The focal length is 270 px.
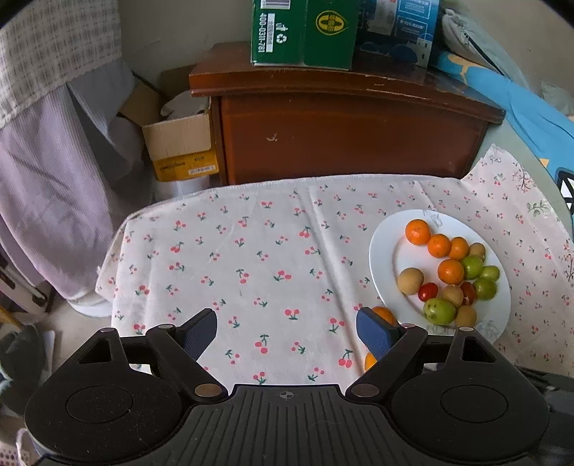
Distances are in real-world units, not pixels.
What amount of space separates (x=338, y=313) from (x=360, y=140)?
9.44 inches

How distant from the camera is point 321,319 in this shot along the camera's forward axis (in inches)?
9.74

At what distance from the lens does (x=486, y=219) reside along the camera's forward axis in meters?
0.358

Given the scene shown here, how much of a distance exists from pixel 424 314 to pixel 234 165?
29.8cm

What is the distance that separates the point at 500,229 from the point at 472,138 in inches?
6.48

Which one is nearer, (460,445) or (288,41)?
(460,445)

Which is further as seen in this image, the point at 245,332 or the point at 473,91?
the point at 473,91

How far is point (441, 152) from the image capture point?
14.80 inches

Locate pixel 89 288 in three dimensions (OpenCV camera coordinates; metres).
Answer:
(-0.420, 0.085, 0.450)

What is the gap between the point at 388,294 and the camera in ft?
0.830

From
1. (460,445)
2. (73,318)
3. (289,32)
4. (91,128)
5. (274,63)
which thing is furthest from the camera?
(73,318)

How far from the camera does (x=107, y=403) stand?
0.045 meters

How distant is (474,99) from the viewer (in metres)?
0.283

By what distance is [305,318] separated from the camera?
0.815ft

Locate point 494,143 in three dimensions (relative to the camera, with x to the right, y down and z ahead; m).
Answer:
(0.369, -0.187, 0.344)

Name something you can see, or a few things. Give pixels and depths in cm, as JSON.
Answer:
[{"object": "cabinet", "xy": [344, 125], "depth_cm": 32.3}, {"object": "green carton", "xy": [305, 32], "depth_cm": 21.5}]

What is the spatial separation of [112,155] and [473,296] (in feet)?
1.851

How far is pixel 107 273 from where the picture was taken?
0.332 m
